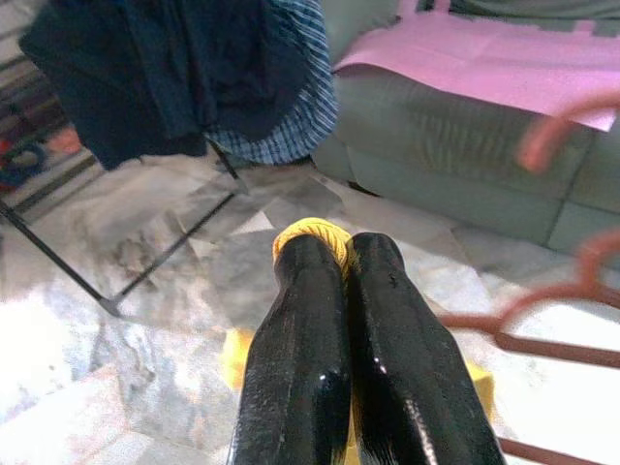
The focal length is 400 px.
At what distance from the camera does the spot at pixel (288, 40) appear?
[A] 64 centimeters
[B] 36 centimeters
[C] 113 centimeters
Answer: [A] 64 centimeters
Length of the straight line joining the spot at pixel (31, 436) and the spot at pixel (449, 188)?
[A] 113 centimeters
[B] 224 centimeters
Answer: [A] 113 centimeters
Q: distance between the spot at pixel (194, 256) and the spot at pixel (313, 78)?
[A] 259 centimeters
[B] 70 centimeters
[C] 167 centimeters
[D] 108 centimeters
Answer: [B] 70 centimeters
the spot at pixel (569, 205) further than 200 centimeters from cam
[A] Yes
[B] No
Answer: [B] No
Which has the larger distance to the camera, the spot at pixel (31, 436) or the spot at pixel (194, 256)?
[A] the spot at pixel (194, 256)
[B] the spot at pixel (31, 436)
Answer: [A] the spot at pixel (194, 256)
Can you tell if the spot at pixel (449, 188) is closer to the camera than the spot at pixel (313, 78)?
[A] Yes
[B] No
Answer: [B] No
